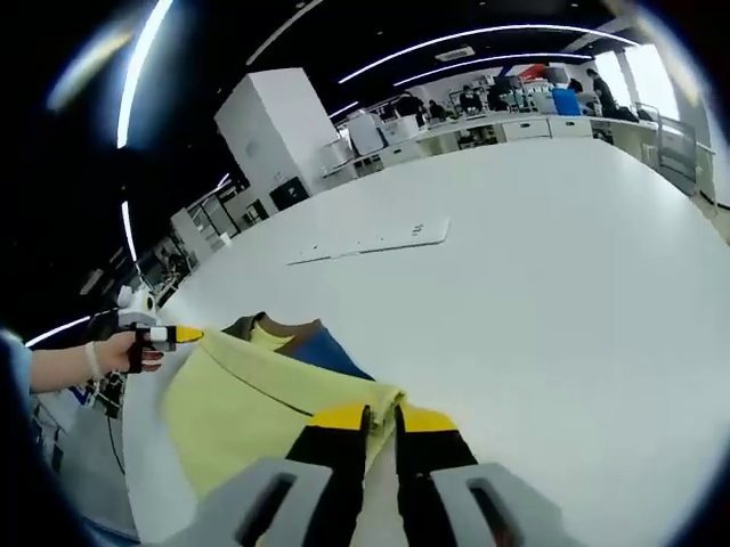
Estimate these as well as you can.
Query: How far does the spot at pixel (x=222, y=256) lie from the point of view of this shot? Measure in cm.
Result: Approximately 102.1 centimeters.
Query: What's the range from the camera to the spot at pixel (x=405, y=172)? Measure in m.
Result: Looks like 0.662 meters.
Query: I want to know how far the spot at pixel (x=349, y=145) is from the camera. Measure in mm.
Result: That's 2154 millimeters.
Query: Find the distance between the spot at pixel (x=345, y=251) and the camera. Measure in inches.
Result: 14.0 inches.
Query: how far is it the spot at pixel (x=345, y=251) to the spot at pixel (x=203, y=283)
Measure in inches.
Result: Roughly 30.2 inches in a straight line.
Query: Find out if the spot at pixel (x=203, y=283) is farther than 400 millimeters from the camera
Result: Yes
